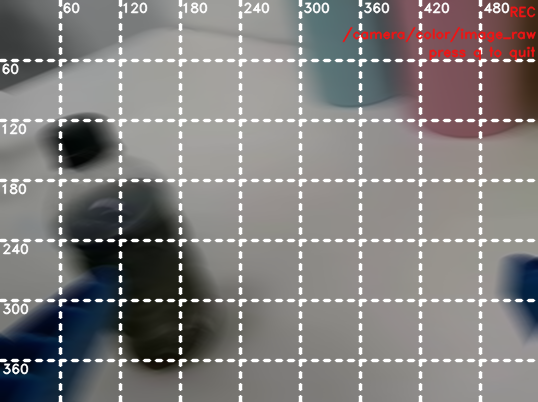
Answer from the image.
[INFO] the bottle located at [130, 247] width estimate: 0.065 metres
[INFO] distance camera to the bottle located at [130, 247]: 0.315 metres
